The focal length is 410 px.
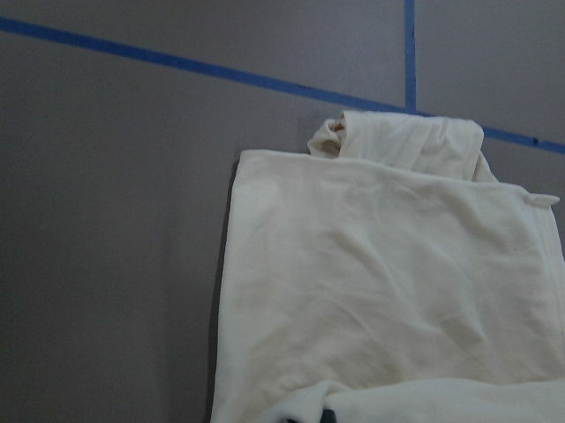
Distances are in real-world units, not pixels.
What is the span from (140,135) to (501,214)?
0.295 metres

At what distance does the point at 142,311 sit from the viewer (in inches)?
10.36

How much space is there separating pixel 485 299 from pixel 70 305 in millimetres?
298

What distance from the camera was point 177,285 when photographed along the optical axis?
0.272m

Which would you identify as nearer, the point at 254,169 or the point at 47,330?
the point at 47,330

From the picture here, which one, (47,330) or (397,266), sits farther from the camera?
(397,266)

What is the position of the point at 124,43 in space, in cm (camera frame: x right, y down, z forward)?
(-11.8, -12.7, 30.6)

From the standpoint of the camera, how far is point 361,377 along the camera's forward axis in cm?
27.5

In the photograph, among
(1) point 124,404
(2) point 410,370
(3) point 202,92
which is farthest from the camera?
(3) point 202,92

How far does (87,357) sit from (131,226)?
0.085m

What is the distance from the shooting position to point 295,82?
333 mm

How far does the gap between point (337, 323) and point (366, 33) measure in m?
0.252

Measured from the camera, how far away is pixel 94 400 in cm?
24.5

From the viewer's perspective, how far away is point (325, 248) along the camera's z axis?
293 mm

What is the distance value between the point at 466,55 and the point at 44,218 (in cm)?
37.8

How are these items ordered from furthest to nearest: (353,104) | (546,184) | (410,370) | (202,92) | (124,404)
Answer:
(546,184)
(353,104)
(202,92)
(410,370)
(124,404)

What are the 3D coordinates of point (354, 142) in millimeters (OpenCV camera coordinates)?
(52, -53, 301)

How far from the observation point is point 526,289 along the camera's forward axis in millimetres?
333

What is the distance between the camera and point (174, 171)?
29.1 centimetres

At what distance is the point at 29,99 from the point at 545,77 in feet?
1.479

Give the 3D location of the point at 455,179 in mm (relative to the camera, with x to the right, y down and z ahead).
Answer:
(144, -29, 342)

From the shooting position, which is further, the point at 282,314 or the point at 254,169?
the point at 254,169

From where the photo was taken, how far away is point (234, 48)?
0.327 metres
